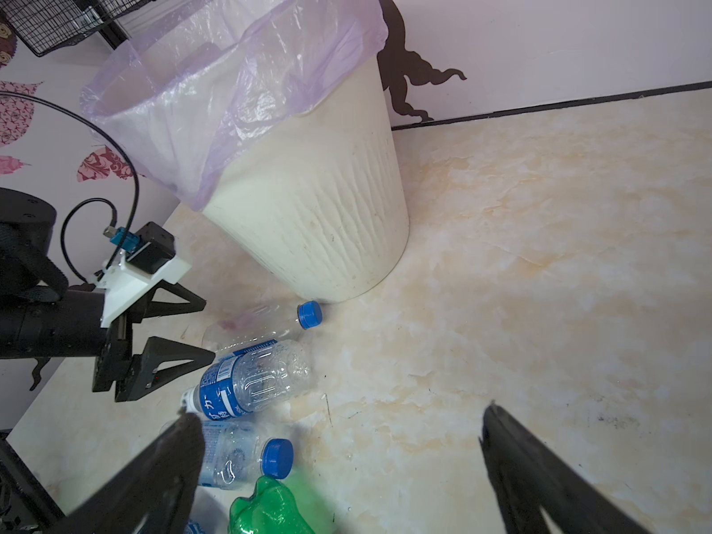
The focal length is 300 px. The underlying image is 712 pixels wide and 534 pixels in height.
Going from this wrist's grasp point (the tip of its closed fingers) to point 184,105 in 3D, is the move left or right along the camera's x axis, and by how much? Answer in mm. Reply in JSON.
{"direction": "left", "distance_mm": 99}

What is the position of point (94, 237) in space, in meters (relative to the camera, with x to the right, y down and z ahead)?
(-0.594, -0.062, 0.645)

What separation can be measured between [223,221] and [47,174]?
0.59 meters

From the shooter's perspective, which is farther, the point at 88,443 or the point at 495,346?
the point at 88,443

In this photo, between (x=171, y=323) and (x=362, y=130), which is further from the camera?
(x=171, y=323)

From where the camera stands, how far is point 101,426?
17.61 inches

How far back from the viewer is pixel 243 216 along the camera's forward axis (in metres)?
0.26

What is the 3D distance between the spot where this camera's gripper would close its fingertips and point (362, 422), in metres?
0.25

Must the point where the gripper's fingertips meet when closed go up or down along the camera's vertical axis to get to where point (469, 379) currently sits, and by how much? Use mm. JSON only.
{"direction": "down", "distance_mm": 59}

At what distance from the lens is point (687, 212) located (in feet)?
1.06

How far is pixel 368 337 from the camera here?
1.228 feet

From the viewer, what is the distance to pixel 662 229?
1.063 ft

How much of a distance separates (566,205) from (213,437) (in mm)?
473

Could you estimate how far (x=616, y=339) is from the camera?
0.29 m

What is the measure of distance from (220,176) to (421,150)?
391 mm

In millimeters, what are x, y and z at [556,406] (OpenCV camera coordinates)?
(176, 114, 279)

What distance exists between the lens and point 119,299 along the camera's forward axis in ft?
0.88

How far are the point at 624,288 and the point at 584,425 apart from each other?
133 millimetres

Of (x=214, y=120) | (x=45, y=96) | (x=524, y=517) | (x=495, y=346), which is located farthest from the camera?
(x=45, y=96)

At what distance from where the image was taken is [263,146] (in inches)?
8.43

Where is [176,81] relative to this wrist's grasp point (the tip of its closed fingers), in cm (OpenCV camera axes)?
(-10.1, -14.9, 7.2)

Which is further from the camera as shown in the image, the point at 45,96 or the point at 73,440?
the point at 45,96

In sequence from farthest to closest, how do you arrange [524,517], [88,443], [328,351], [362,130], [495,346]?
[88,443], [328,351], [495,346], [362,130], [524,517]

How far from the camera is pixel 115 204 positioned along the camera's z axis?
0.67 meters

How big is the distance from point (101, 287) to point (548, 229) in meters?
0.48

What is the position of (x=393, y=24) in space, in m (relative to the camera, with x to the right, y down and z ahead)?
(0.061, -0.378, 0.484)

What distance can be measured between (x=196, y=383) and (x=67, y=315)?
21.2 centimetres
